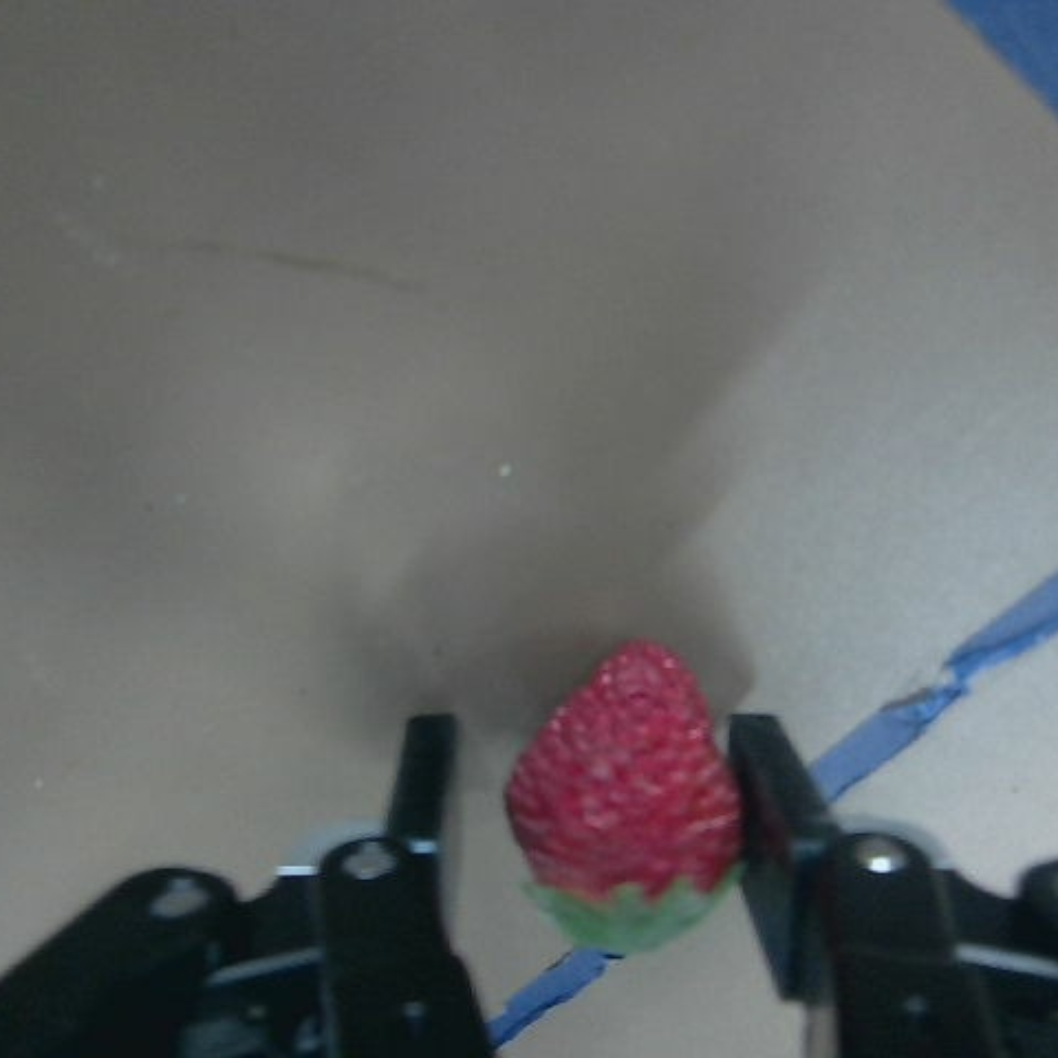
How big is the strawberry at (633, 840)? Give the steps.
True size ≈ 3.3 cm
Edges: (578, 692), (669, 935)
Apparent size = √((669 − 578)² + (935 − 692)²) = 259 px
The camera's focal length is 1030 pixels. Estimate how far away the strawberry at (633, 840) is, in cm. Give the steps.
Depth = focal length × true size ÷ apparent size = 1030 × 3.3 ÷ 259 = 13.1 cm
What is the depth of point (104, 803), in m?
0.158
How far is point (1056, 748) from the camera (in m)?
0.163
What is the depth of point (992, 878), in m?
0.183
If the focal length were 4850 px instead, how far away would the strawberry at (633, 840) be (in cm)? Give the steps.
Depth = focal length × true size ÷ apparent size = 4850 × 3.3 ÷ 259 = 61.8 cm
